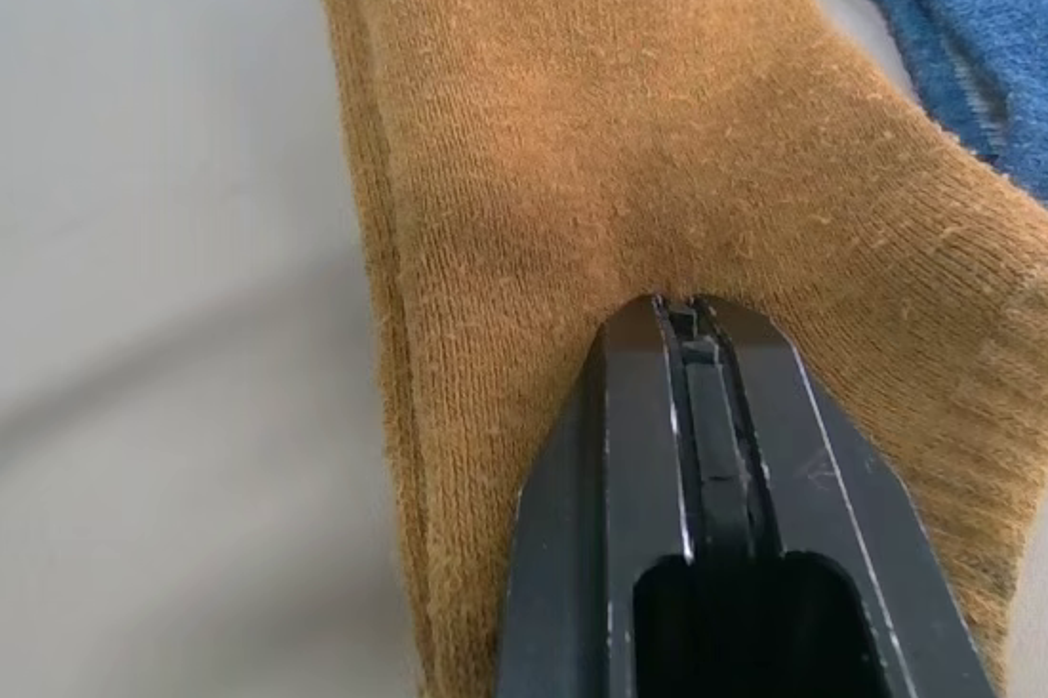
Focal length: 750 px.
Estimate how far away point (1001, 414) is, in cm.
8.3
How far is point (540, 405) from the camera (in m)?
0.085
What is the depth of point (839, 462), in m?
0.064
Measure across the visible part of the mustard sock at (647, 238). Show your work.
True size ≈ 8.2 cm
Opposite edges: (367, 266), (1035, 200)
Size in pixels = √((1035 - 367)² + (266 - 200)²) = 671 px
